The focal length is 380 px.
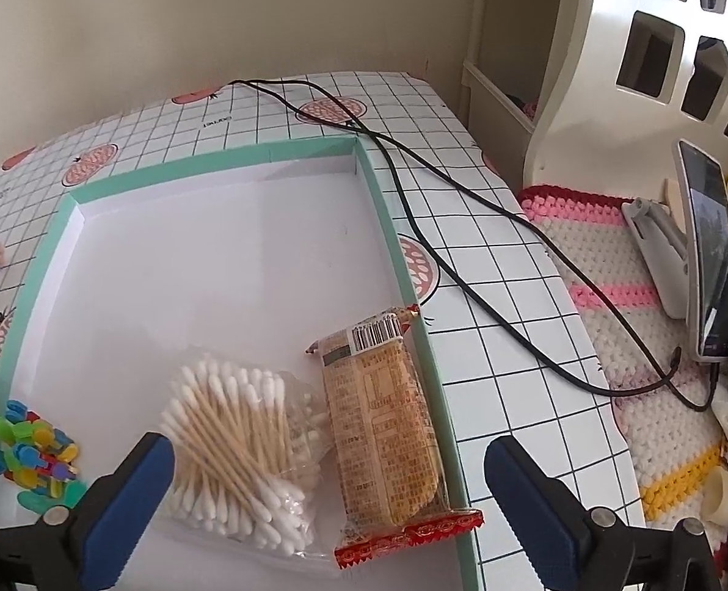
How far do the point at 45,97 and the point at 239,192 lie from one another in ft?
1.432

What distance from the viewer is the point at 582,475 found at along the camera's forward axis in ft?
0.488

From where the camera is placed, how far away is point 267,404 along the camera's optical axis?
0.135 m

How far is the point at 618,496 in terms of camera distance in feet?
0.463

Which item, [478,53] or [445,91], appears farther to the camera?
[445,91]

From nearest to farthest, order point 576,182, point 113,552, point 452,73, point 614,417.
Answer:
point 113,552
point 614,417
point 576,182
point 452,73

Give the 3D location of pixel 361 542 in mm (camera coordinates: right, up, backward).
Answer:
(1, -88, -113)

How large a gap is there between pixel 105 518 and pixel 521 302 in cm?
21.7

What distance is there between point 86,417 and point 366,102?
364 mm

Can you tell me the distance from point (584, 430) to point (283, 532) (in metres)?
0.155

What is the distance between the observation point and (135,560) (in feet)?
0.366

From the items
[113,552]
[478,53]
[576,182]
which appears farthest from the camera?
[478,53]

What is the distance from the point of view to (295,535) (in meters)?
0.110

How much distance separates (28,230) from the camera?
0.241m

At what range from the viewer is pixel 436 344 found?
190mm

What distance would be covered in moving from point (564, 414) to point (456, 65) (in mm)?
485

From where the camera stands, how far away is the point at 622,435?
0.161 meters

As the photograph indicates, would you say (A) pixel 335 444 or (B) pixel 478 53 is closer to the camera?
(A) pixel 335 444

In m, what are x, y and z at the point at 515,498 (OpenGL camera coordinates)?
(0.041, -0.051, -0.081)

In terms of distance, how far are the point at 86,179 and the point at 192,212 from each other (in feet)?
0.543

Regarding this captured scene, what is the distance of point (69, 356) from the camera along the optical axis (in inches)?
6.66

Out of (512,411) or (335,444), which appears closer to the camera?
(335,444)

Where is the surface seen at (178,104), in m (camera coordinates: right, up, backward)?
(-0.211, 0.232, -0.363)
